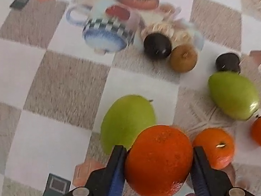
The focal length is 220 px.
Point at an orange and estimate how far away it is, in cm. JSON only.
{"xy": [159, 161], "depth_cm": 9.8}
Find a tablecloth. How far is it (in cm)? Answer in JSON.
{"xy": [66, 92], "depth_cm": 18.2}
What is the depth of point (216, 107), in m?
0.208
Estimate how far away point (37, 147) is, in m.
0.160
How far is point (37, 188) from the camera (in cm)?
14.9
